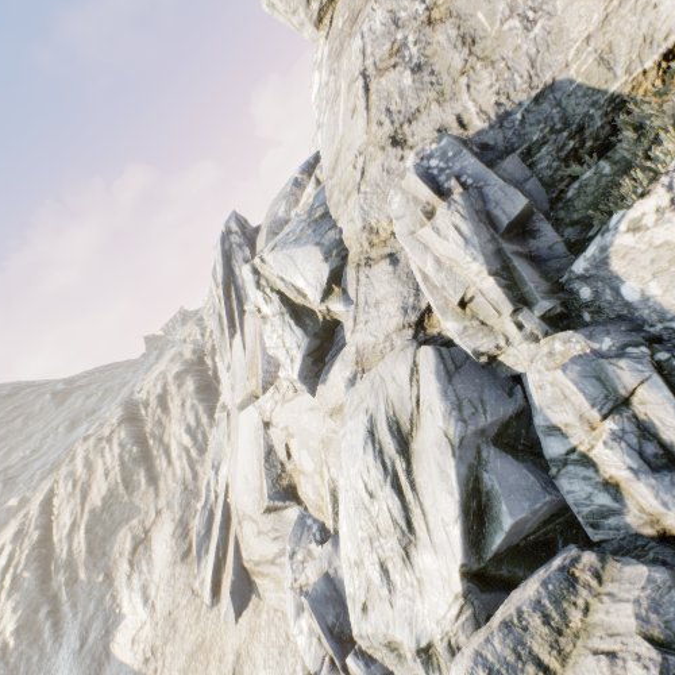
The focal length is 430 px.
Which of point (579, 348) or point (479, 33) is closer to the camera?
point (579, 348)

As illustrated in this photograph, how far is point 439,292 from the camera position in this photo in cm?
804

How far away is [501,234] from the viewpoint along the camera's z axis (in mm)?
6975

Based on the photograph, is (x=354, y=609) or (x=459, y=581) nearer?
(x=459, y=581)

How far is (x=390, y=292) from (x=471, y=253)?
11.1 feet

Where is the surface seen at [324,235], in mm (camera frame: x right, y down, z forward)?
(-350, -2878, 12543)

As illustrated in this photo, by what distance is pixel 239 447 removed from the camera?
57.6 feet

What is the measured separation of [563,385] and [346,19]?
43.1ft

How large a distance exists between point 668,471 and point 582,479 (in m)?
1.12

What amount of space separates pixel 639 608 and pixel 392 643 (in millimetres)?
5057

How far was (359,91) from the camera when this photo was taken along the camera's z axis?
1135 centimetres

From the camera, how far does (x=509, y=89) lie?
8.09m

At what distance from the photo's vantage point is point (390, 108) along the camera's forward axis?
412 inches

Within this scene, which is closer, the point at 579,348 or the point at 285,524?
the point at 579,348

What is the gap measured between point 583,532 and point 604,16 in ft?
26.0

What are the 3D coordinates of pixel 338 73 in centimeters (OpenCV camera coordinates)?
(4, -792, 1352)

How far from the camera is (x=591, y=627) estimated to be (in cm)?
464

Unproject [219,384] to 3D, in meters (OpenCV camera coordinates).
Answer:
(-8.37, 3.39, 30.89)

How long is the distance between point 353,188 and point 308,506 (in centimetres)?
942

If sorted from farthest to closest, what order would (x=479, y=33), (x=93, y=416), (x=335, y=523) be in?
1. (x=93, y=416)
2. (x=335, y=523)
3. (x=479, y=33)

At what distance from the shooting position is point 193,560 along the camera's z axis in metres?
20.6

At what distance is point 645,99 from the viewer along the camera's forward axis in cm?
612

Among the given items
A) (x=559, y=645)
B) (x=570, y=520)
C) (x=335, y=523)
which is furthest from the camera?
(x=335, y=523)
